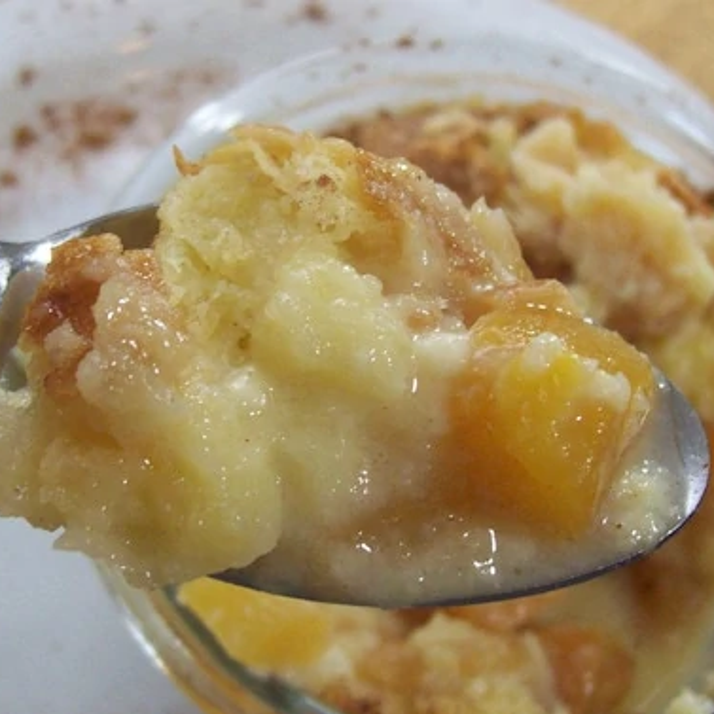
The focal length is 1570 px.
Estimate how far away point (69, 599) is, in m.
0.171
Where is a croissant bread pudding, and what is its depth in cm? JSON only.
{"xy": [319, 389], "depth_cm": 12.4}
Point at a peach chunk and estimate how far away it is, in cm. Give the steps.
Pixel: (546, 413)
Edges: (536, 531), (555, 307)
Apparent size = sqrt((555 - 536)**2 + (531 - 307)**2) = 225 px
True size ~ 1.8 cm
Depth = focal length * true size / apparent size = 1570 * 1.8 / 225 = 12.6 cm
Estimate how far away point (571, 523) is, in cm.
12.9
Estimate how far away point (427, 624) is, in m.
0.160
